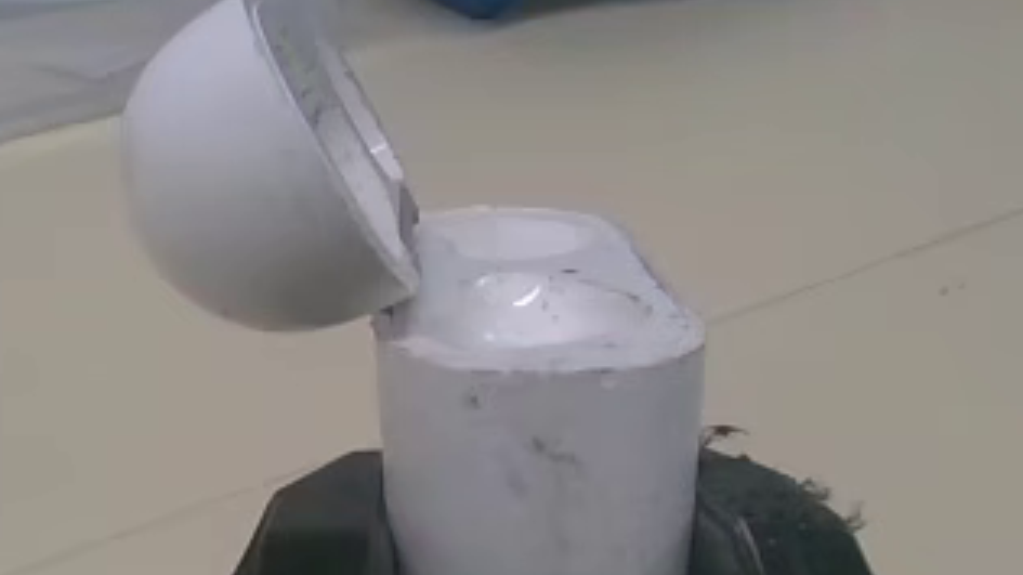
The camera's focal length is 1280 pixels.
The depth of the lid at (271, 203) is 0.073 meters.
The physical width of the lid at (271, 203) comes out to 0.017 meters.
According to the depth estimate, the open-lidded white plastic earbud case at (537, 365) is 0.073 meters from the camera.
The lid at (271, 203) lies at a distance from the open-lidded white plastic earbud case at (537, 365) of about 0.018 meters.
